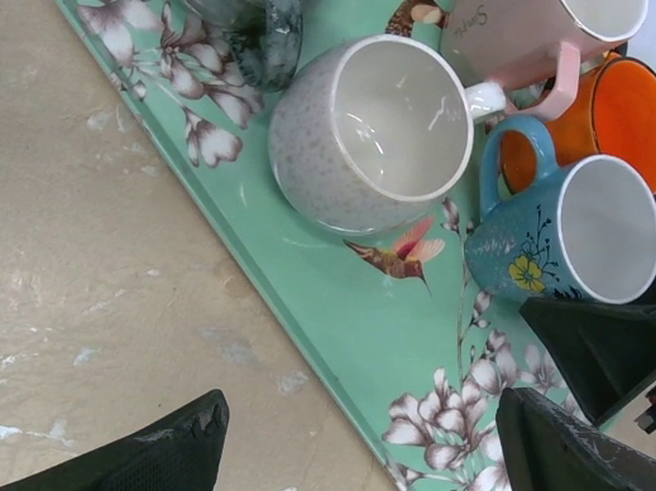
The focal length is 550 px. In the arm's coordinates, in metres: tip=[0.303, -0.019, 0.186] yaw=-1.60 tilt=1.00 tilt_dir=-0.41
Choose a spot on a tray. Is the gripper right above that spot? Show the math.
Tray: at (415, 347)
Spot straight below the gripper: (227, 370)
Offset right in the image ≈ 0.119 m
Offset up in the image ≈ 0.013 m
Image right, in the arm's axes = (cos(yaw), sin(yaw)) = (cos(-1.60), sin(-1.60)) = (-0.029, -1.000)
Image up, in the arm's axes = (-sin(yaw), cos(yaw)) = (1.000, -0.029)
Move = offset right × image right + offset up × image up = 0.119 × (-0.029, -1.000) + 0.013 × (1.000, -0.029) = (0.010, -0.119) m
Target = tip + move = (0.303, -0.019) + (0.010, -0.119) = (0.313, -0.138) m
Distance to move = √(0.010² + (-0.119)²) = 0.119 m
Lined up (within 0.02 m)? 0.119 ≥ 0.02, so no
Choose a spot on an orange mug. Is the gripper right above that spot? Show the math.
Orange mug: at (619, 120)
Spot straight below the gripper: (227, 370)
Offset right in the image ≈ 0.246 m
Offset up in the image ≈ 0.171 m
Image right, in the arm's axes = (cos(yaw), sin(yaw)) = (cos(-1.60), sin(-1.60)) = (-0.029, -1.000)
Image up, in the arm's axes = (-sin(yaw), cos(yaw)) = (1.000, -0.029)
Move = offset right × image right + offset up × image up = 0.246 × (-0.029, -1.000) + 0.171 × (1.000, -0.029) = (0.164, -0.251) m
Target = tip + move = (0.303, -0.019) + (0.164, -0.251) = (0.467, -0.270) m
Distance to move = √(0.164² + (-0.251)²) = 0.300 m
Lined up (within 0.02 m)? 0.300 ≥ 0.02, so no
